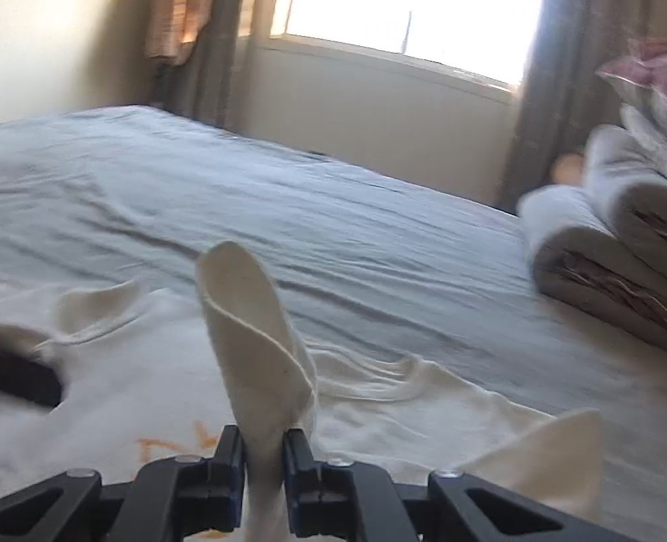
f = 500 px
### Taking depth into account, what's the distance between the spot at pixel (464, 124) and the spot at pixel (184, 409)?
2.335m

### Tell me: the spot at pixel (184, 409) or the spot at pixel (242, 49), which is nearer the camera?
the spot at pixel (184, 409)

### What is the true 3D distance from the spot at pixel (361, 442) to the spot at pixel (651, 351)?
0.534m

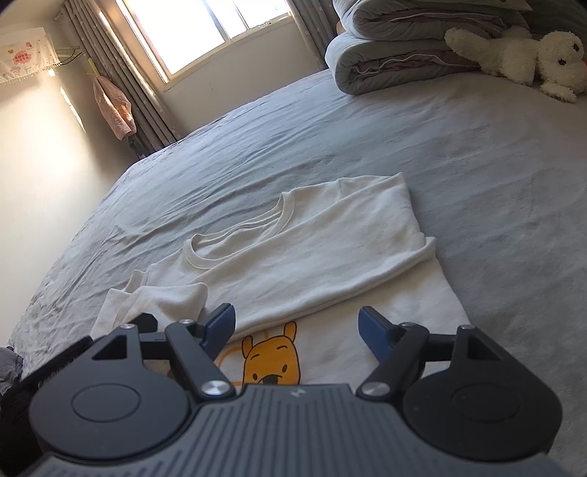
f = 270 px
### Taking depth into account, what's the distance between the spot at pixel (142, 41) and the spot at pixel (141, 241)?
2.484m

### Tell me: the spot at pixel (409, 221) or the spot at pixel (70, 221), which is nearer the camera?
the spot at pixel (409, 221)

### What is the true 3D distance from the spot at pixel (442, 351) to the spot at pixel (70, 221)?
2.201m

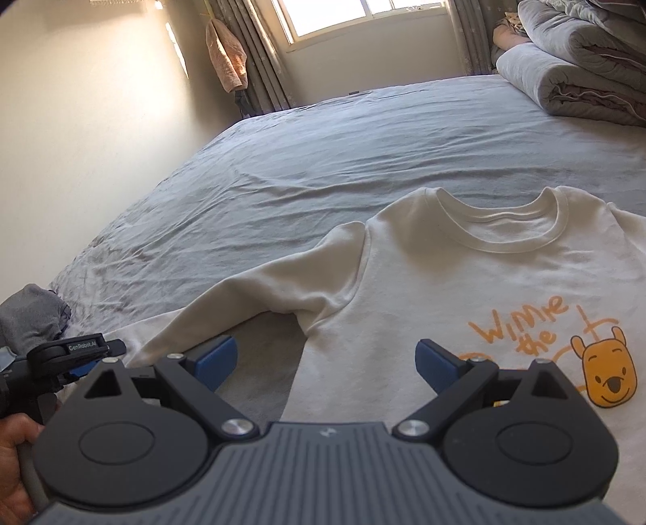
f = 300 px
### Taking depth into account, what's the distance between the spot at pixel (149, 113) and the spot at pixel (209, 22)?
0.959m

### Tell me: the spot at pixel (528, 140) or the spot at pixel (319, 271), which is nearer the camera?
the spot at pixel (319, 271)

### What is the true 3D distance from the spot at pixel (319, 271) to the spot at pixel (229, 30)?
2.528m

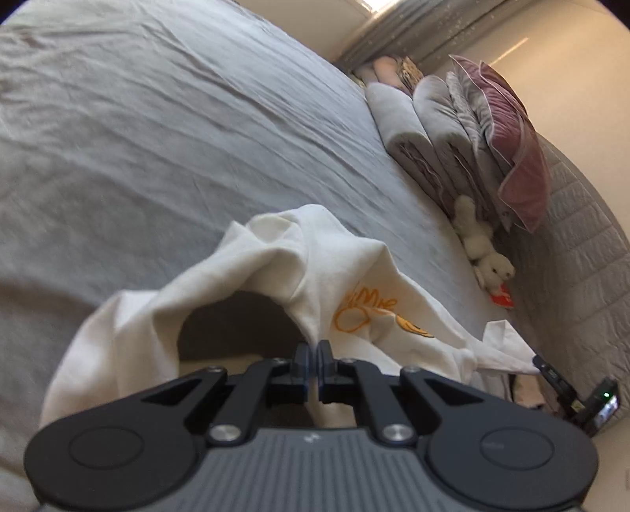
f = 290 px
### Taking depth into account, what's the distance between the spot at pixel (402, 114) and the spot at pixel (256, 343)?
0.919m

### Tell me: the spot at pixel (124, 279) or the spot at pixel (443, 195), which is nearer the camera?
the spot at pixel (124, 279)

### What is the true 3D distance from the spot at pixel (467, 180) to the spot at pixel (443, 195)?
0.101m

